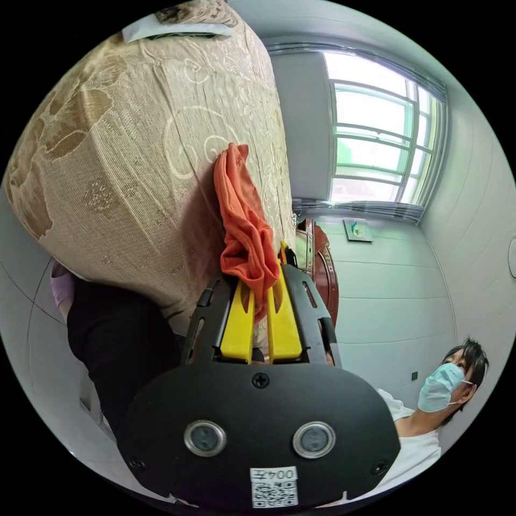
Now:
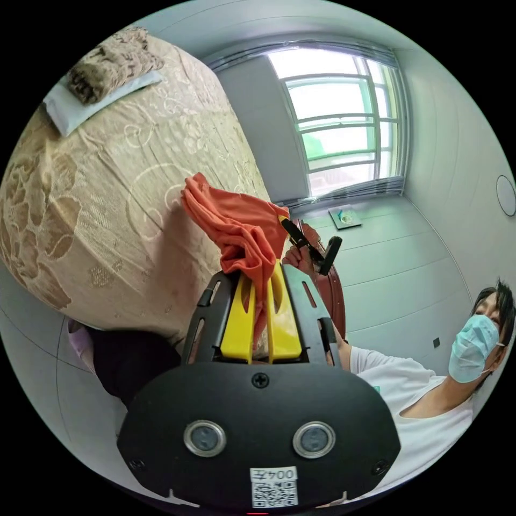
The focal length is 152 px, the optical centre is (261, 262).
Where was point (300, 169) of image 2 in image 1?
[326, 171]
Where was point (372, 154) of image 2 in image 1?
[399, 177]
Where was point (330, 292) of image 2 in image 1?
[327, 299]
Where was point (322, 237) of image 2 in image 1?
[331, 243]
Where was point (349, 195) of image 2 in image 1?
[367, 210]
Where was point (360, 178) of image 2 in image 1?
[382, 197]
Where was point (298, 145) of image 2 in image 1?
[331, 147]
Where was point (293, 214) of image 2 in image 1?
[308, 214]
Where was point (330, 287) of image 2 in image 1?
[327, 295]
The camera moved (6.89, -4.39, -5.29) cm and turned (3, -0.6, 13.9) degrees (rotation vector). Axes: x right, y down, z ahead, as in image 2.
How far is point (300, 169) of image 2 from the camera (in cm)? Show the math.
Match in image 1: (326, 171)
Lens distortion: too large to triangulate
Depth ~ 247.5 cm
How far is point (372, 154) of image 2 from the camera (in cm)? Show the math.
Match in image 1: (399, 177)
Lens distortion: too large to triangulate
Depth ~ 212.1 cm
